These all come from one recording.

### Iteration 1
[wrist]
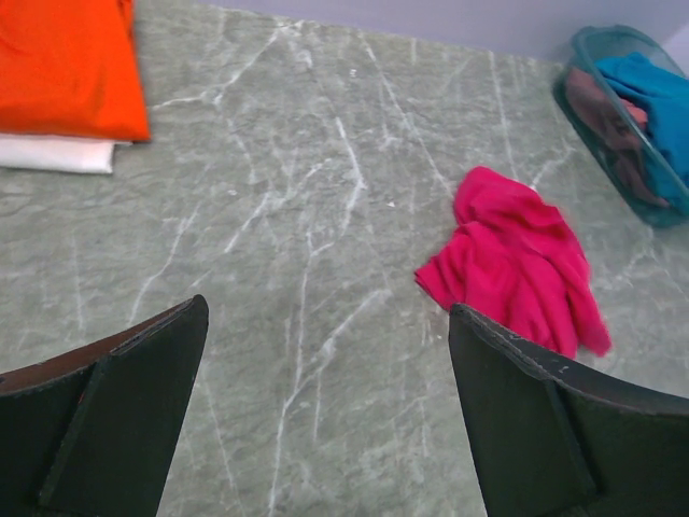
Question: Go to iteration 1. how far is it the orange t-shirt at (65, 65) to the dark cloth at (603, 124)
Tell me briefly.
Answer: I get 69.8 centimetres.


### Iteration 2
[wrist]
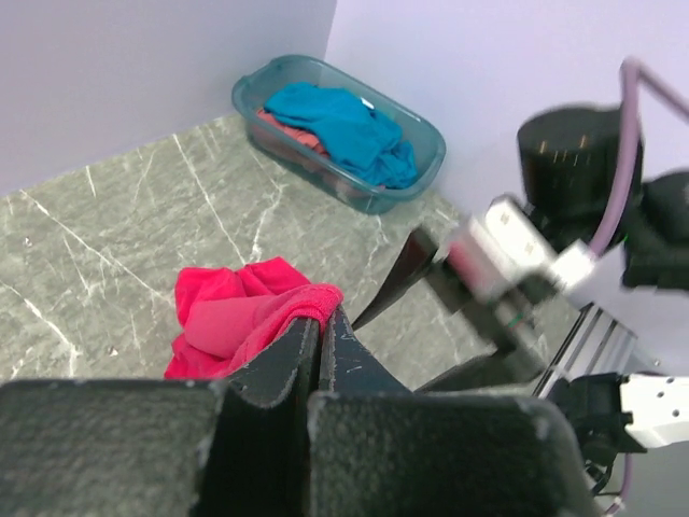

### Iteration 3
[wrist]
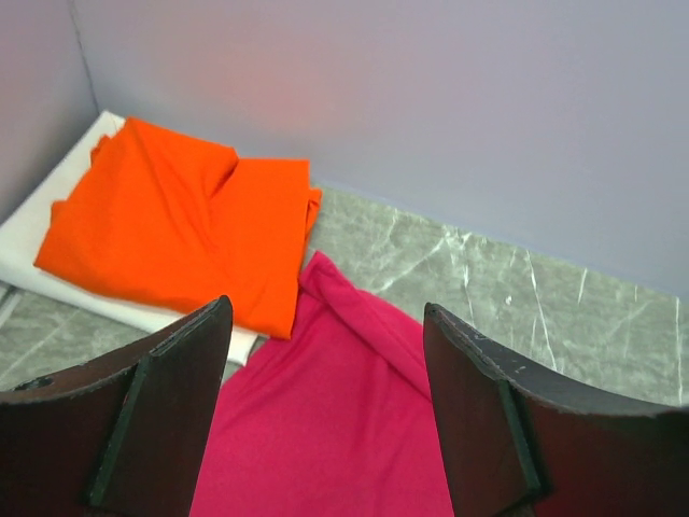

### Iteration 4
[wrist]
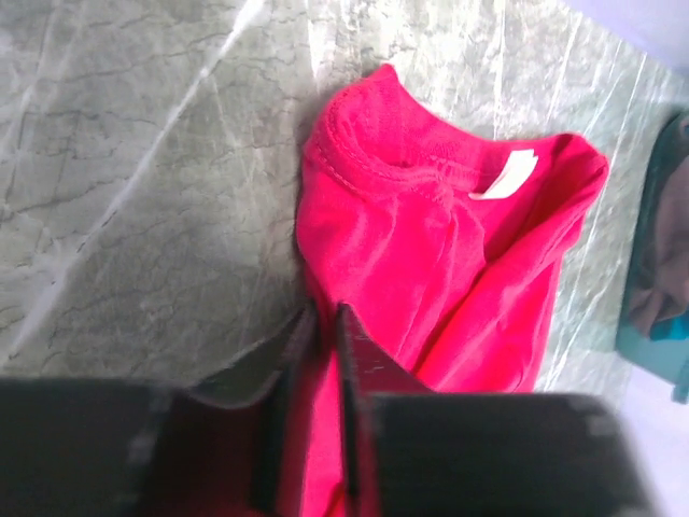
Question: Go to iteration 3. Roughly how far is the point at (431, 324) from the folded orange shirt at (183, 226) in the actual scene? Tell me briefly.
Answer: Roughly 33.5 centimetres.

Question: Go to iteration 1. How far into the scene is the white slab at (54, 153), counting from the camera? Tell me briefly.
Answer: 36.1 centimetres.

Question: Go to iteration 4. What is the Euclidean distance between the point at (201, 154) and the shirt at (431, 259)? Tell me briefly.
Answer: Estimated: 9.9 centimetres.

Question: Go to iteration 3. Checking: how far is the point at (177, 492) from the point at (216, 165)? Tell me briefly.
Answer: Somewhere around 40.5 centimetres.

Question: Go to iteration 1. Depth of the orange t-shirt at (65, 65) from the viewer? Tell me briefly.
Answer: The camera is 36.1 centimetres from the orange t-shirt at (65, 65).

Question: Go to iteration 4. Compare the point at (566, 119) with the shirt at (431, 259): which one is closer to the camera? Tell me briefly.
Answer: It looks like the shirt at (431, 259) is nearer.

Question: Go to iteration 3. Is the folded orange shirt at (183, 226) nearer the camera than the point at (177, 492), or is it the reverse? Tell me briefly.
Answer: That's the point at (177, 492).

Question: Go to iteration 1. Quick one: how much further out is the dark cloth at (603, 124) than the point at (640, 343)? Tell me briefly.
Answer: The dark cloth at (603, 124) is farther by 10.5 centimetres.

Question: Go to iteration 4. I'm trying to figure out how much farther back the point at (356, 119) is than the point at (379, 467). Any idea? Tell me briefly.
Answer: About 11.1 centimetres.

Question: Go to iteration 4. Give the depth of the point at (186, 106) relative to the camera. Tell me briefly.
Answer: About 10.9 centimetres from the camera.

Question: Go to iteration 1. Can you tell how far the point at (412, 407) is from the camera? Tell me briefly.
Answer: Roughly 39.4 centimetres from the viewpoint.

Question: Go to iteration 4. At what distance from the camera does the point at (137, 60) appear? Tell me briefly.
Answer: 9.9 centimetres or so.

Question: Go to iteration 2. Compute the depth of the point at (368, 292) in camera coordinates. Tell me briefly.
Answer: Looks like 63.9 centimetres.

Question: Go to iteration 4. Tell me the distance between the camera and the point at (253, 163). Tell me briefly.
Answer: Roughly 12.6 centimetres.

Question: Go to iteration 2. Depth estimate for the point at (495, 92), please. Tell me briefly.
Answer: I'd say 68.7 centimetres.

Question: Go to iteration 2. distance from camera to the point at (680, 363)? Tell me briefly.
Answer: 70.2 centimetres or so.

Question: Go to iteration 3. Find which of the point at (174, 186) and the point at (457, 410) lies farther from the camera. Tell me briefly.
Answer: The farther one is the point at (174, 186).

